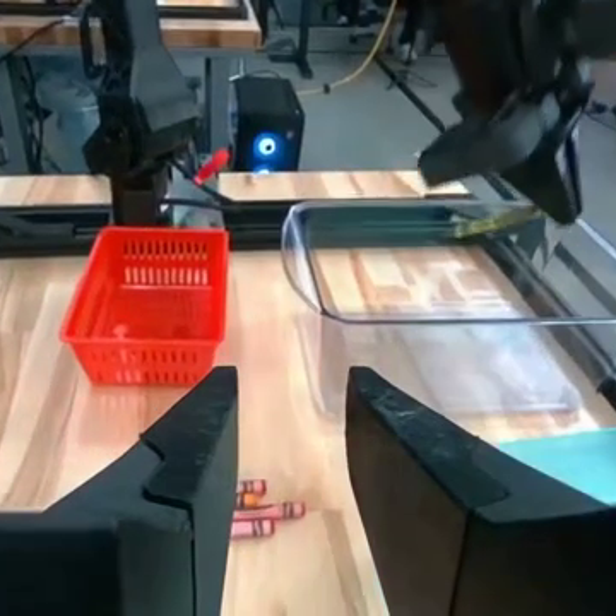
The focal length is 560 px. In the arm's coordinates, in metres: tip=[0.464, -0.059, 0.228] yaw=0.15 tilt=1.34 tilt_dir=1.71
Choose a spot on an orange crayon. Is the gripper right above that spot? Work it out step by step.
Orange crayon: pixel (247, 529)
Spot straight below the gripper: below the picture
Offset right in the picture ≈ -0.005 m
Offset up in the picture ≈ 0.116 m
Picture right, in the arm's axes = (cos(yaw), sin(yaw)) = (cos(0.15), sin(0.15)) = (0.989, 0.149)
Picture up, in the arm's axes = (-sin(yaw), cos(yaw)) = (-0.149, 0.989)
Move = offset right × picture right + offset up × picture up = -0.005 × (0.989, 0.149) + 0.116 × (-0.149, 0.989) = (-0.022, 0.114) m
Target = tip + move = (0.464, -0.059) + (-0.022, 0.114) = (0.442, 0.055) m
Distance to move = √((-0.022)² + 0.114²) = 0.116 m
Lined up (within 0.02 m)? 0.116 ≥ 0.02, so no
